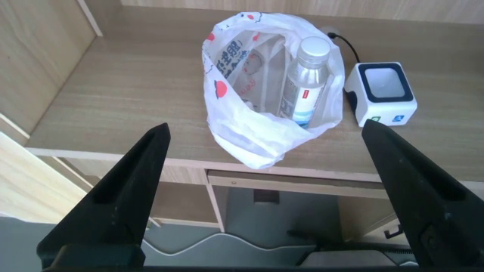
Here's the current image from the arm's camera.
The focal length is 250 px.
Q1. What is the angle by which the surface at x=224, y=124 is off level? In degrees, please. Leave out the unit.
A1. 62

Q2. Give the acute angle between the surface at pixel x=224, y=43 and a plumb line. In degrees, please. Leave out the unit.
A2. 14

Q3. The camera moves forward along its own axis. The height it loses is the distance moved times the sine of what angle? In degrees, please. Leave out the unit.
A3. 56

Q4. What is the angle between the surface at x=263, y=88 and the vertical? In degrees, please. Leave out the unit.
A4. 88

